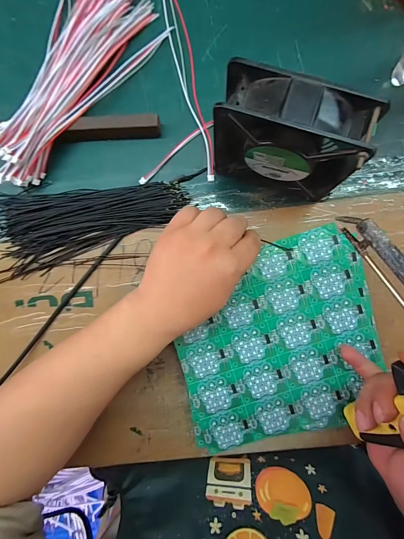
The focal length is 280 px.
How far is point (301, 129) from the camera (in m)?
0.23
